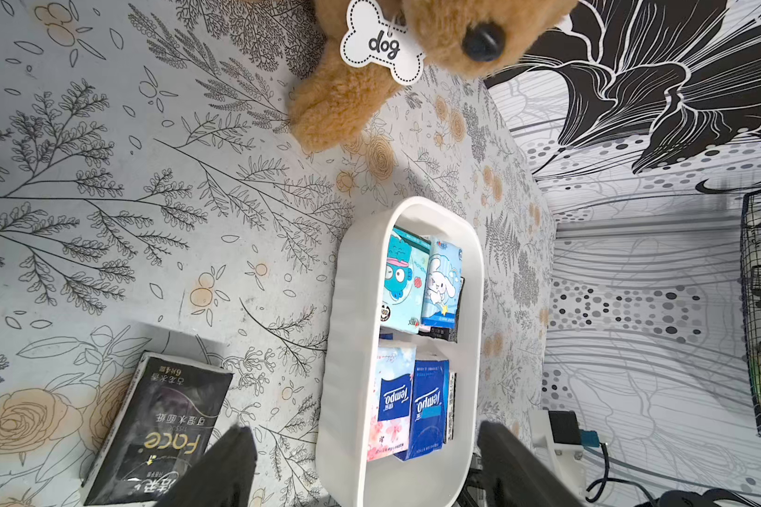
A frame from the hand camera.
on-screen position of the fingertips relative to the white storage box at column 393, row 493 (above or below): above
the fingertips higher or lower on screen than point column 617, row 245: lower
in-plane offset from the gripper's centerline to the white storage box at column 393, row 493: right 2.8 centimeters and down 19.4 centimeters
